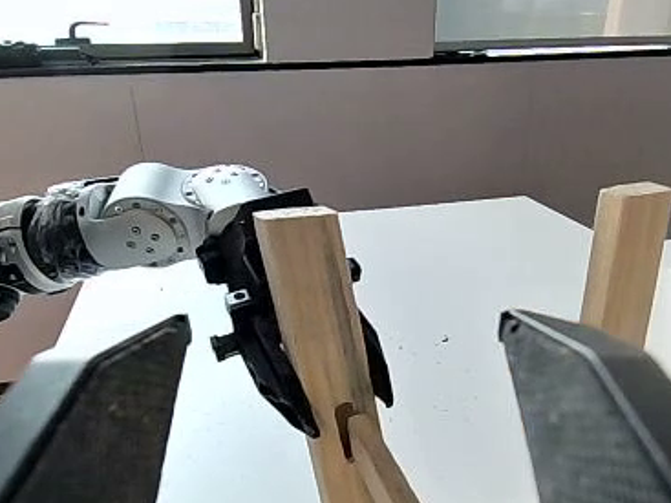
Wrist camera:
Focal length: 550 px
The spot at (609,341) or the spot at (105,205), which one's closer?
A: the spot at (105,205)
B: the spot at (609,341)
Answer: B
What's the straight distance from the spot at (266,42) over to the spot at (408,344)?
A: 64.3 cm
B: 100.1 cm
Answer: B
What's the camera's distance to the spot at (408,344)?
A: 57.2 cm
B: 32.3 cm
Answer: A
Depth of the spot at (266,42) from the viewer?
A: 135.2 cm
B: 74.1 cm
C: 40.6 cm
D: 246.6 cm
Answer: A
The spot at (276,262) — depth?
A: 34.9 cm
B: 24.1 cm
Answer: B
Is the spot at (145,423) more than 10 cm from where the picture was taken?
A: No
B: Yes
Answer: A
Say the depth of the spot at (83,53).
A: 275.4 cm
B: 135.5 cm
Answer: B
